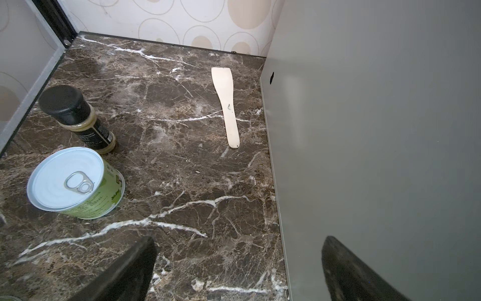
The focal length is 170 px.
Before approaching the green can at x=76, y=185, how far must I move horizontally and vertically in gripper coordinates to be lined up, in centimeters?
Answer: Left: 19.2 cm; down: 3.7 cm
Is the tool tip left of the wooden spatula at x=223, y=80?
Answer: No
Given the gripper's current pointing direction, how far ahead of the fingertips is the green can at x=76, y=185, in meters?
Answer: 0.104 m
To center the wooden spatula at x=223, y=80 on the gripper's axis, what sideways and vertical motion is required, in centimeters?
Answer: Left: 3.1 cm; up: 4.7 cm
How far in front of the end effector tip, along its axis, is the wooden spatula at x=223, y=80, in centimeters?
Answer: 36.8 cm
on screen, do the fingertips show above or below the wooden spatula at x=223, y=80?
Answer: Below
